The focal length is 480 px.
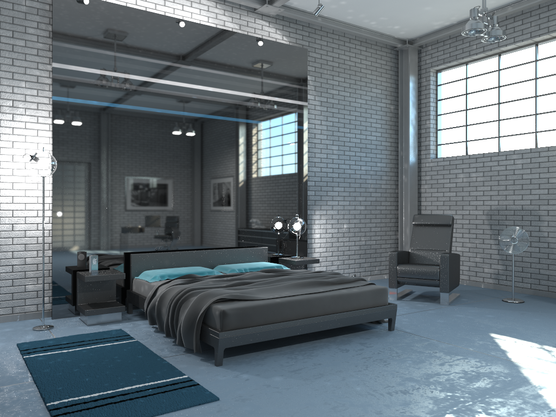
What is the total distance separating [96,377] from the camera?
3331mm

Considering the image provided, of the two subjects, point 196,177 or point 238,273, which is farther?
point 196,177

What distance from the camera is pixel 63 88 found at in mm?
5145

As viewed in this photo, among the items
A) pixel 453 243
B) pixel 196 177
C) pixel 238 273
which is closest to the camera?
pixel 238 273

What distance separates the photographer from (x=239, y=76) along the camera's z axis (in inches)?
250

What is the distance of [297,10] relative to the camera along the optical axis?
22.4ft

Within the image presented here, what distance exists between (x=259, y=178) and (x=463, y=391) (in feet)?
13.3

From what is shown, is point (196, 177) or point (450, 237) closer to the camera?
point (196, 177)

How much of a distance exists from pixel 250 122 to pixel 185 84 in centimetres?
100

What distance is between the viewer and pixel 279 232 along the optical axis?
6.71 metres

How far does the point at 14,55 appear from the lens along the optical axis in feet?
16.5

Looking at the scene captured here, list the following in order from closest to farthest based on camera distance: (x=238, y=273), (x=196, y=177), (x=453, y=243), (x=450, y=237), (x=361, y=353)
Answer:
(x=361, y=353)
(x=238, y=273)
(x=196, y=177)
(x=450, y=237)
(x=453, y=243)

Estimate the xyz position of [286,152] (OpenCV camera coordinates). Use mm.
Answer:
(126, -792, 6789)

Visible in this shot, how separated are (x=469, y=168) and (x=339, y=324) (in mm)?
4297

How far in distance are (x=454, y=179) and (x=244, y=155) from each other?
3471 millimetres

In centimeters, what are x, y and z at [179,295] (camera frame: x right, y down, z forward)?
(-84, 75, 415)

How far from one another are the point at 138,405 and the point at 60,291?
2750 millimetres

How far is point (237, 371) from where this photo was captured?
349 cm

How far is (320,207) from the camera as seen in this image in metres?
7.32

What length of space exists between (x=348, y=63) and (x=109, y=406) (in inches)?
248

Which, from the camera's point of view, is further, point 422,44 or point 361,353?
point 422,44

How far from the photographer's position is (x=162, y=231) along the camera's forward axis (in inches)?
227

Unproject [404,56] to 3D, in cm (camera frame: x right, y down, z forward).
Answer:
(215, -259, 819)
